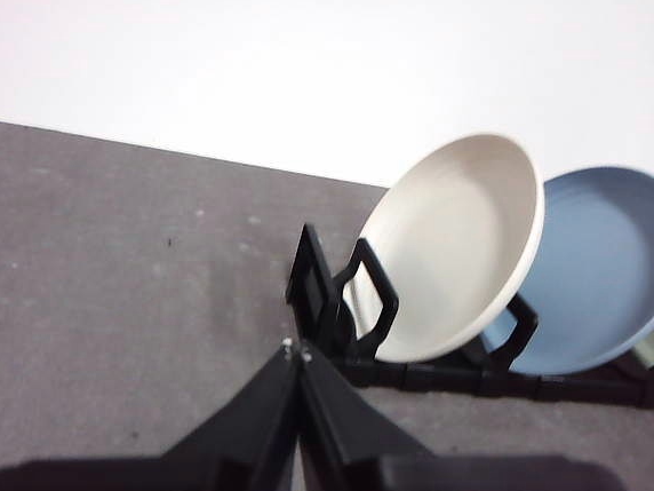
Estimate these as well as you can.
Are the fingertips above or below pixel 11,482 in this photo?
Above
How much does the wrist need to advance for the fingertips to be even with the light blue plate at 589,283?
30.0 cm
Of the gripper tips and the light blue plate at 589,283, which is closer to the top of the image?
The light blue plate at 589,283
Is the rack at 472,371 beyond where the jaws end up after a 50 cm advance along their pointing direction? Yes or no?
No
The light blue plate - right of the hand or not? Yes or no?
Yes
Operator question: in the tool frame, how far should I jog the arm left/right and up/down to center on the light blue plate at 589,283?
Right by 24.6 cm, down by 10.8 cm
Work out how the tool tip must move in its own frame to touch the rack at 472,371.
Right by 14.3 cm, down by 17.0 cm, forward by 26.2 cm
